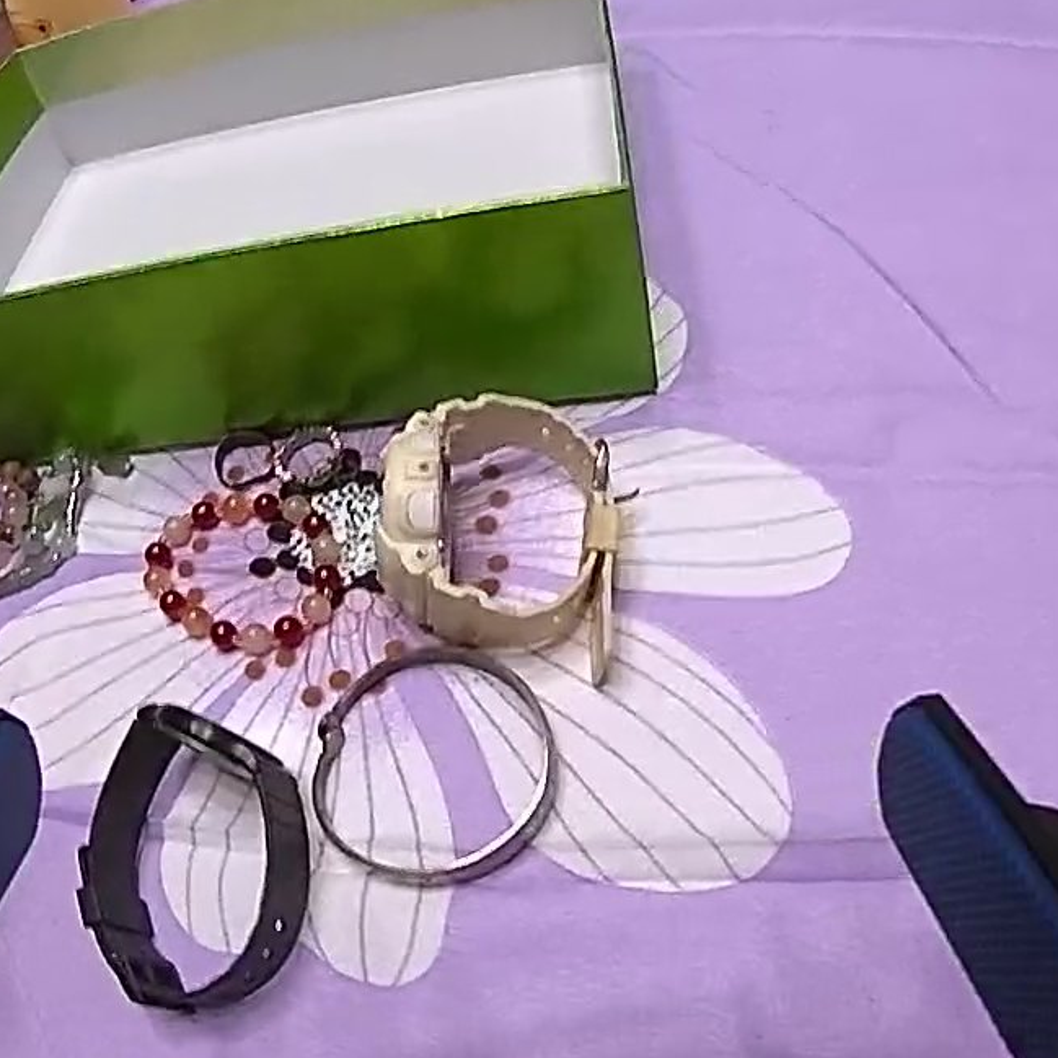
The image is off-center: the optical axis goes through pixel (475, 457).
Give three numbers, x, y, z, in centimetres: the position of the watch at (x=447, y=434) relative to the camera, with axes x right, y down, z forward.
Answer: (-0.5, 0.3, 26.0)
